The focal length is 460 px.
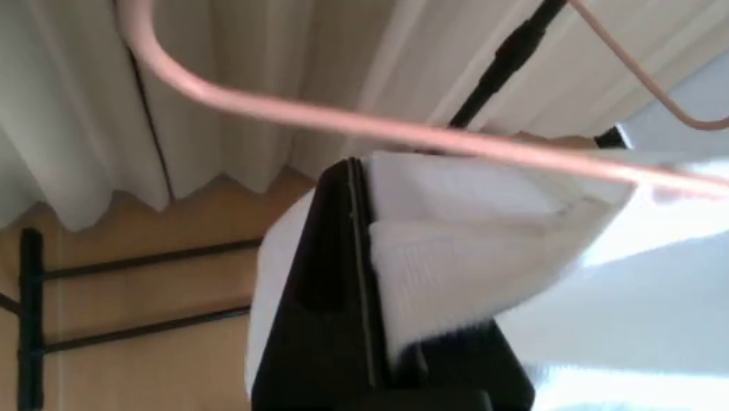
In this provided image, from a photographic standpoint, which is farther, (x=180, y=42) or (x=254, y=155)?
(x=254, y=155)

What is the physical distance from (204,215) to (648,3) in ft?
3.664

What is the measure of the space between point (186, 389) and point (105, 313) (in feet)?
0.856

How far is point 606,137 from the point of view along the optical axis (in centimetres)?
163.7

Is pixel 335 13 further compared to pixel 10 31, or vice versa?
pixel 335 13

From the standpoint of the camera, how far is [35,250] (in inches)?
40.28

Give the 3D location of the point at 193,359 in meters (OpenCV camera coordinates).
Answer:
(-0.397, 0.357, 1.029)

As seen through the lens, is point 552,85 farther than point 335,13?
Yes

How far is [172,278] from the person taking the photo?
1096mm

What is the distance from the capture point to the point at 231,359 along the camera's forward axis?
1051 millimetres

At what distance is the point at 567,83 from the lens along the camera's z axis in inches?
46.72

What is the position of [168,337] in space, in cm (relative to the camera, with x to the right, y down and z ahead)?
(-46.0, 30.9, 103.5)

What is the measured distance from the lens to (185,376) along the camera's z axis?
1011 mm

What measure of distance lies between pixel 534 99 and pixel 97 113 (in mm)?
1038

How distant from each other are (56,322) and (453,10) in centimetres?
107.8

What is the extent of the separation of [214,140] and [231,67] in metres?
0.259

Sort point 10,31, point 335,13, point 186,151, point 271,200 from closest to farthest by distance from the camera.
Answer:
point 10,31, point 335,13, point 186,151, point 271,200

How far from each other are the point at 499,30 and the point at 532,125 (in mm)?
554

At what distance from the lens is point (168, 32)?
68.1cm

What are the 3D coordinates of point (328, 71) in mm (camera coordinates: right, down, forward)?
(-76, -274, 926)

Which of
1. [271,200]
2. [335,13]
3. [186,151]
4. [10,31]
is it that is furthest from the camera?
[271,200]

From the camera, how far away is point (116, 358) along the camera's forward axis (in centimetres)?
98.8

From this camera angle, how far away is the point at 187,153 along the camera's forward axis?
100.6cm
